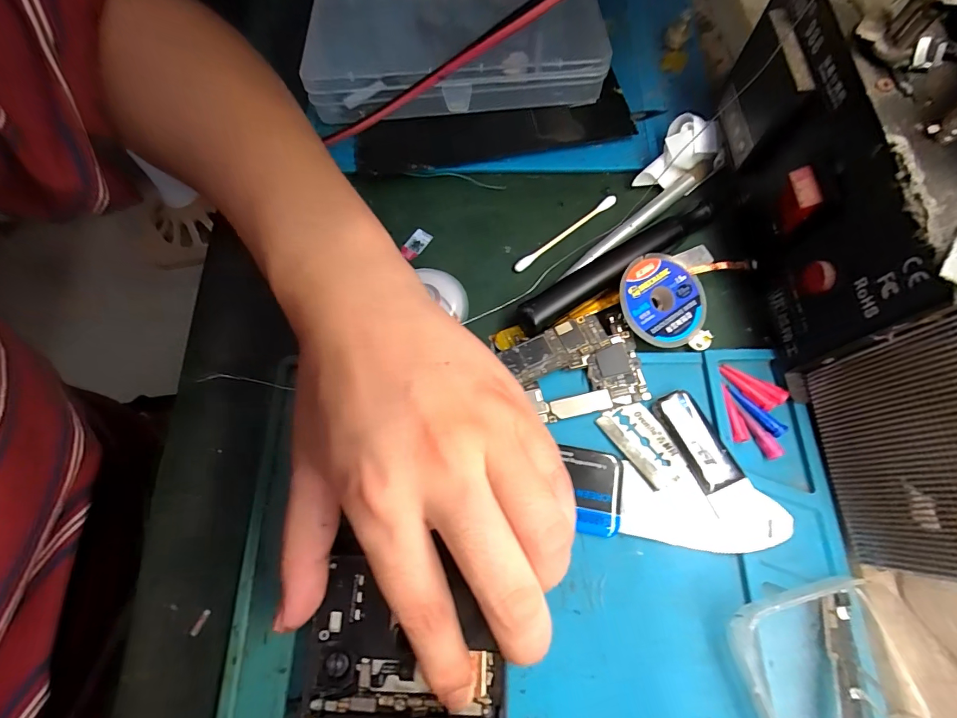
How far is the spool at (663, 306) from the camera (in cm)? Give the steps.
Endpoints: (661, 253), (661, 348)
Actual span ≈ 4.7 cm
Span in the image = 348 − 253 = 95 px
Focal length ≈ 430 px
Depth = focal length × actual span ÷ span in the image = 430 × 4.7 ÷ 95 = 21.3 cm
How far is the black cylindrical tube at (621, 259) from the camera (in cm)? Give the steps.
Endpoints: (518, 326), (711, 203)
Actual span ≈ 11.5 cm
Span in the image = √((711 − 518)² + (326 − 203)²) = 229 px
Depth = focal length × actual span ÷ span in the image = 430 × 11.5 ÷ 229 = 21.6 cm
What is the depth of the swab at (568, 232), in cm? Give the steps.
Endpoints: (514, 270), (616, 196)
Actual span ≈ 6.8 cm
Span in the image = √((616 − 514)² + (270 − 196)²) = 126 px
Depth = focal length × actual span ÷ span in the image = 430 × 6.8 ÷ 126 = 23.2 cm
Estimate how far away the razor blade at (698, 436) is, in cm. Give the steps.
Endpoints: (669, 394), (726, 486)
Actual span ≈ 4.8 cm
Span in the image = √((726 − 669)² + (486 − 394)²) = 108 px
Depth = focal length × actual span ÷ span in the image = 430 × 4.8 ÷ 108 = 19.1 cm
